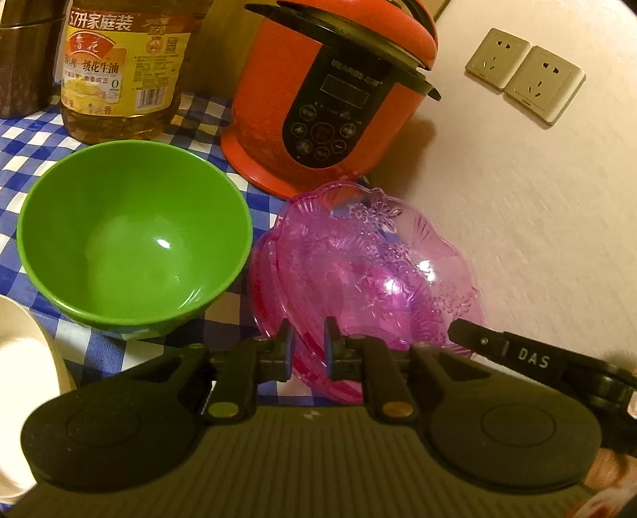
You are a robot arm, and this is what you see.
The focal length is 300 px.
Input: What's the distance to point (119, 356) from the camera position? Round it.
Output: It's roughly 16 cm from the lens.
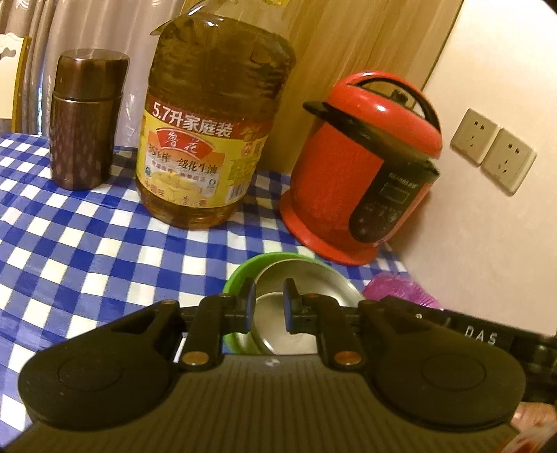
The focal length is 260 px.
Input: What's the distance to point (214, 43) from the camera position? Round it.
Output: It's roughly 21 cm from the lens.
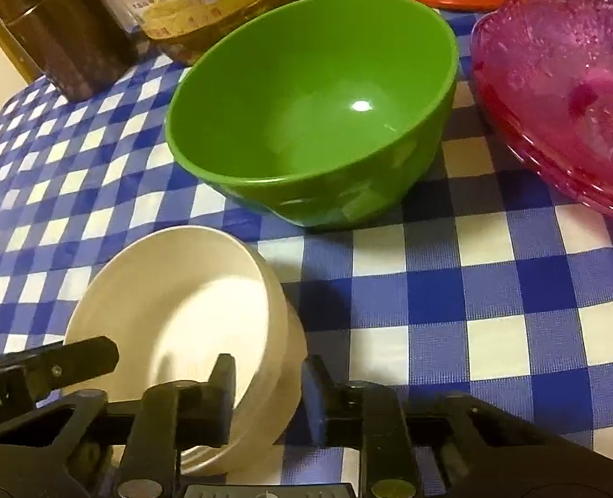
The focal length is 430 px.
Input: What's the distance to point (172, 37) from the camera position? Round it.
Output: It's roughly 36 cm from the lens.
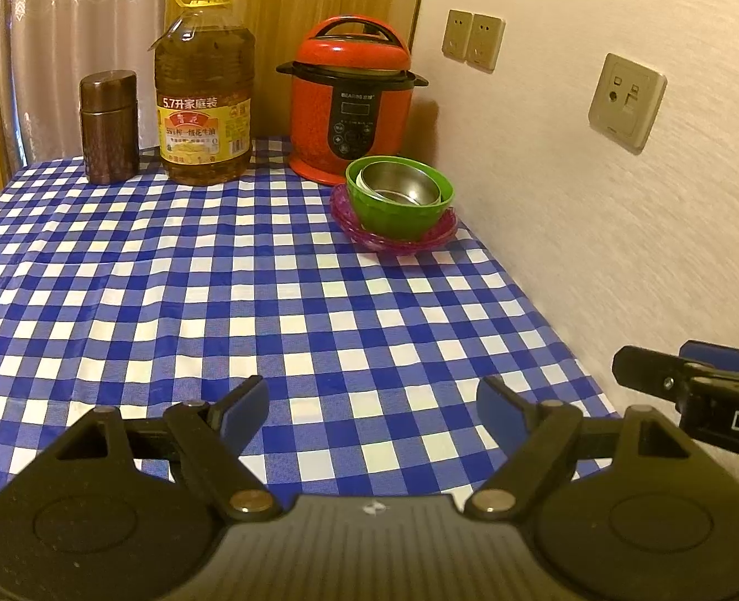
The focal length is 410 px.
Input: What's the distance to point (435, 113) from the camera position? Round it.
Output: It's roughly 73 cm from the lens.
